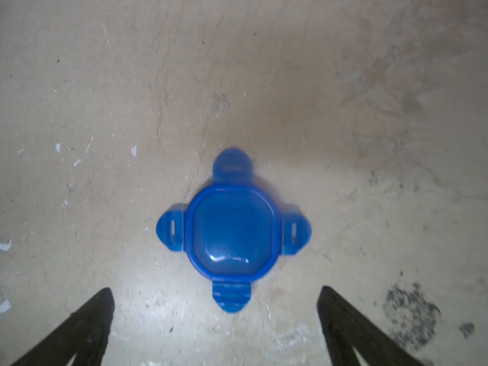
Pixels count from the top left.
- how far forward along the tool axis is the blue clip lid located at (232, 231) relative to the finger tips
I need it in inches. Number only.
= 3.0
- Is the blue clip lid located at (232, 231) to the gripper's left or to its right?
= right
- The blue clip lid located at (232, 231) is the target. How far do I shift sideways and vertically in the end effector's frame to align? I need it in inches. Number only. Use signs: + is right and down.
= 0.6, 1.0
